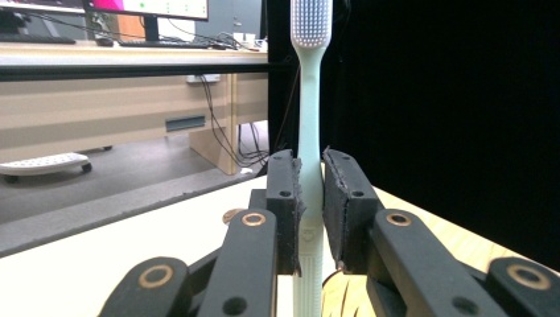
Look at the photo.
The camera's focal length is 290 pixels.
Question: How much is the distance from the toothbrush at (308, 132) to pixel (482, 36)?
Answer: roughly 1.02 meters

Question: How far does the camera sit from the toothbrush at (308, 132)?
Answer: roughly 0.10 meters

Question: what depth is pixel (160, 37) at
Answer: roughly 1.71 meters

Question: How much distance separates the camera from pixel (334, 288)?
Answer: roughly 0.19 meters

